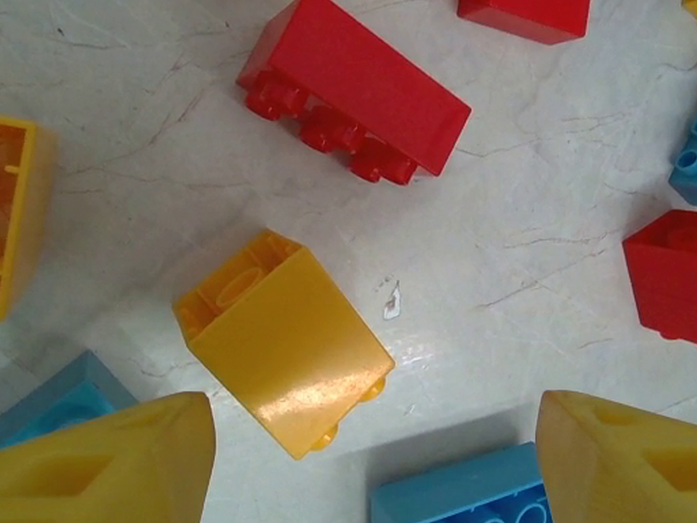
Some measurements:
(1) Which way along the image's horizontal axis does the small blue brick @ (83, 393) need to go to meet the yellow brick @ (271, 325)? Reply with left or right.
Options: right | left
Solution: right
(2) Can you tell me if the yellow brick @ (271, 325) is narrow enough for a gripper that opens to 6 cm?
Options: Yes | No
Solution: Yes
